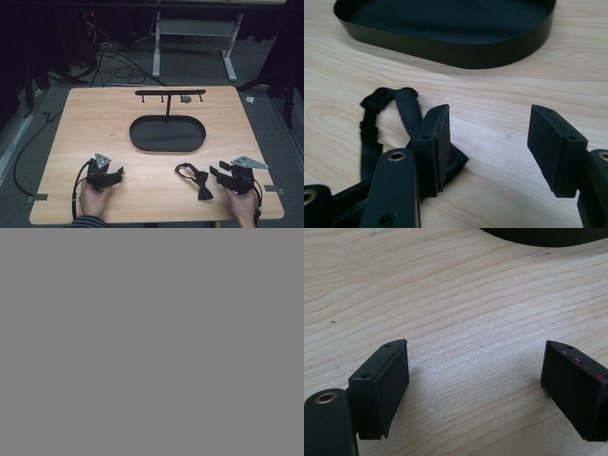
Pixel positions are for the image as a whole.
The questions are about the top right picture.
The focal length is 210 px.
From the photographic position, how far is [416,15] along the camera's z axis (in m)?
0.288

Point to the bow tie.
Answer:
[395, 125]

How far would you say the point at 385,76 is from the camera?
0.227 m

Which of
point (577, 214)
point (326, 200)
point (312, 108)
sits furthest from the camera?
point (312, 108)

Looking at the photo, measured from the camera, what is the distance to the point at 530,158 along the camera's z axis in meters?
0.142

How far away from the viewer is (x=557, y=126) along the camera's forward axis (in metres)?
0.077

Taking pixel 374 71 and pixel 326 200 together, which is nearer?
pixel 326 200

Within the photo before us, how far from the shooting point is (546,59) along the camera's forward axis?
19.4cm

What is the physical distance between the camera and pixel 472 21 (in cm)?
25.3

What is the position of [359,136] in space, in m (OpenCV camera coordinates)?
(-0.083, 0.019, 0.185)

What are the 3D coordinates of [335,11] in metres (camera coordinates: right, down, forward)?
(-0.158, -0.136, 0.284)

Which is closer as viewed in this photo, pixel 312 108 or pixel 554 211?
pixel 554 211

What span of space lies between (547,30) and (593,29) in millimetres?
55

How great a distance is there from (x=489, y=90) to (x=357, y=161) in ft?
0.408

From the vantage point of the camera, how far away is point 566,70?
0.592 feet

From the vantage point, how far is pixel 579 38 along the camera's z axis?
7.97 inches

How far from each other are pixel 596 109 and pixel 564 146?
0.111m

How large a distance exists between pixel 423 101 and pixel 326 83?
0.407 ft
